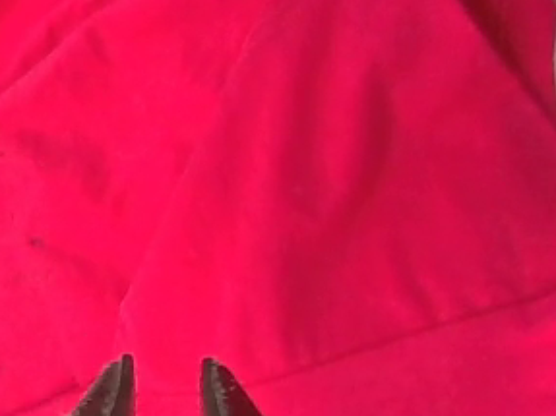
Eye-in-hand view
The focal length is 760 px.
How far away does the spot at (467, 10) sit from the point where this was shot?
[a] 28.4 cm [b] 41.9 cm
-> a
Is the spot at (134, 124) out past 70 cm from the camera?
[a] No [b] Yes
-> a
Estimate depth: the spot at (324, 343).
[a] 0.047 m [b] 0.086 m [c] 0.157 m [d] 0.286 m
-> d
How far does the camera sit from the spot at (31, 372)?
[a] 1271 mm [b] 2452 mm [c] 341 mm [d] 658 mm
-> c
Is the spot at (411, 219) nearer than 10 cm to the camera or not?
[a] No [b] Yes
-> a
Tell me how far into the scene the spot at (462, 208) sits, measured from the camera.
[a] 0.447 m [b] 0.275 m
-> b
